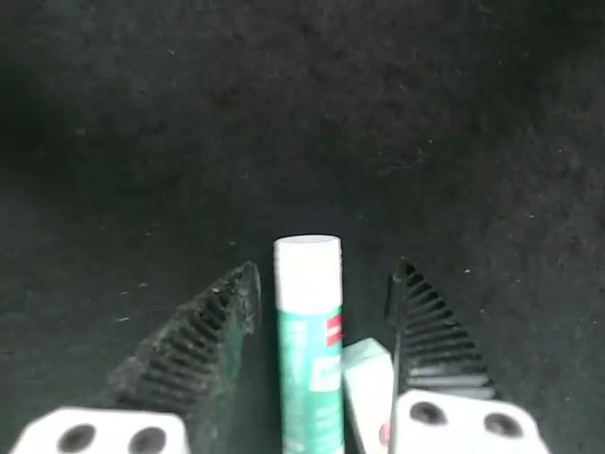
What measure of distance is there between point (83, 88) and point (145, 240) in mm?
51

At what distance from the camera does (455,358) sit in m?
0.09

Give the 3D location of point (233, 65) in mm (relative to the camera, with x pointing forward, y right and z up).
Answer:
(141, -21, 51)

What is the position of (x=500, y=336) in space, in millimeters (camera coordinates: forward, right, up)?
(166, 78, -44)

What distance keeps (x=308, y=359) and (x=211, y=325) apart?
40 millimetres

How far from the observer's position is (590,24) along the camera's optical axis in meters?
0.16

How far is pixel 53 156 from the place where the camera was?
13.3 centimetres

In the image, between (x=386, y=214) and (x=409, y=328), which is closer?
(x=409, y=328)

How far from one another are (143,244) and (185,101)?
0.05 meters

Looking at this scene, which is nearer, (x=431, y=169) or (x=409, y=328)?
(x=409, y=328)

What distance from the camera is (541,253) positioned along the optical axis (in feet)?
0.55

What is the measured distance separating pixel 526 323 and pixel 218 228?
0.405 ft

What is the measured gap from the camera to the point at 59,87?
132 mm

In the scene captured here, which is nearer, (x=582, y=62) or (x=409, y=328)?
(x=409, y=328)

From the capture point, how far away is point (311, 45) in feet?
0.47

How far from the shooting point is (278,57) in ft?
0.47

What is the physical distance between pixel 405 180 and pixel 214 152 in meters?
0.07

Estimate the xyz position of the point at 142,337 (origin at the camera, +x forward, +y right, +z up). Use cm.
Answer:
(14.3, -5.2, -3.9)

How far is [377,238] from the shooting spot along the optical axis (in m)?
0.15

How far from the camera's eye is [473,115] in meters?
0.16

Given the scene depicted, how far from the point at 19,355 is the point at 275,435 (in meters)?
0.09
